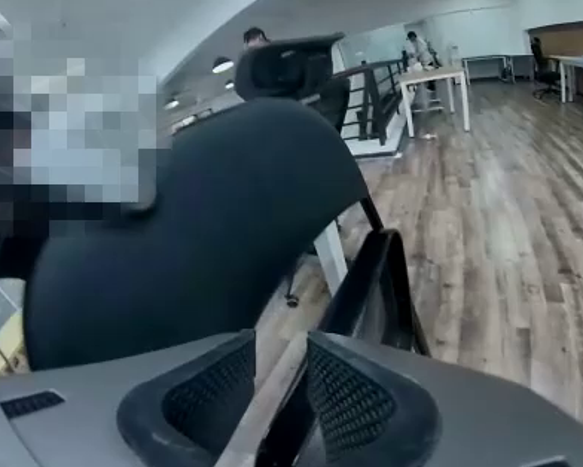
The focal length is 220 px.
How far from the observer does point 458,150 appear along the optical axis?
192.7 centimetres

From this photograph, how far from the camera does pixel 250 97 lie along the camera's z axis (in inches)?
20.54

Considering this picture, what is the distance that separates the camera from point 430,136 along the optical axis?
8.023 feet

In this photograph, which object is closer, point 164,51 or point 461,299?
point 461,299

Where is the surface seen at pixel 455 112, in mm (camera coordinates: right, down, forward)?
(2675, -1904, 2894)

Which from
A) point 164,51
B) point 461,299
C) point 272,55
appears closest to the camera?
point 272,55

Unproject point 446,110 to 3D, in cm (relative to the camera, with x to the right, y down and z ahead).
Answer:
(266.8, -203.6, 309.6)

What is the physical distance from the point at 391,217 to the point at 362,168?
98.7 cm

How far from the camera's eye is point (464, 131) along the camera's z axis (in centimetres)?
224.6

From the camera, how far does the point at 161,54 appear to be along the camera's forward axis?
280.4cm

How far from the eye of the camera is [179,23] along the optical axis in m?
2.330

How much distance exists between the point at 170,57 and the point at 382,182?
12.637ft

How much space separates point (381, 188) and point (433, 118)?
7.570ft

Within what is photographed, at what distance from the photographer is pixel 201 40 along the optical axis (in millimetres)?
2429

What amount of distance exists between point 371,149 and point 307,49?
2.313m

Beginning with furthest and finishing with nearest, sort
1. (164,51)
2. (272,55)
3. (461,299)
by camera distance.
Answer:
1. (164,51)
2. (461,299)
3. (272,55)

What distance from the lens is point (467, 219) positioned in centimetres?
122.4

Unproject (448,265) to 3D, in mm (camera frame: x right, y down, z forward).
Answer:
(813, 172, 1041)

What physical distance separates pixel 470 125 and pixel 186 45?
4228 millimetres

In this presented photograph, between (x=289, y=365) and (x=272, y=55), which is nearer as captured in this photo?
(x=272, y=55)

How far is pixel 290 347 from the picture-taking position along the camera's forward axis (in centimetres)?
104.1

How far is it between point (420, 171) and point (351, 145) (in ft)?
3.832

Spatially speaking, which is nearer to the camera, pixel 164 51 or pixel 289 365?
pixel 289 365
